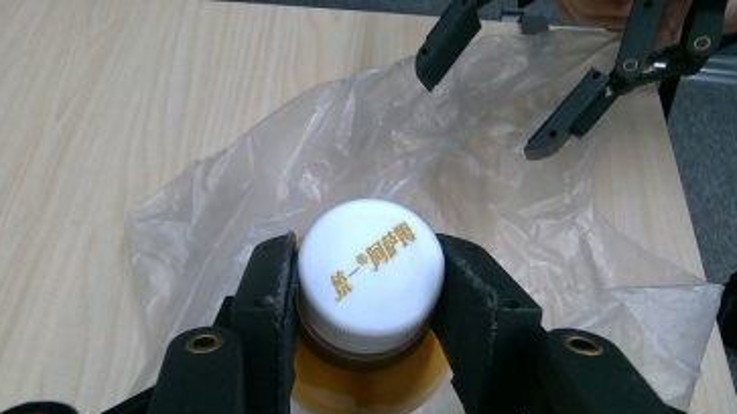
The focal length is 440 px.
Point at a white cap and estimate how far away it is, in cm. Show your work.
Location: (366, 311)
Edge pixels: (371, 199), (371, 354)
Span in pixels = 354 - 199 = 155 px
True span ~ 3.2 cm
Distance from the camera = focal length * true span / span in pixels = 440 * 3.2 / 155 = 9.1 cm
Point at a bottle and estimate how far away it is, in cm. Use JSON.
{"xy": [370, 360], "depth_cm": 9.0}
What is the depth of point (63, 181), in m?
0.292
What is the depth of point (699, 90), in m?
1.137
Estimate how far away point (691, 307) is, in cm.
19.1
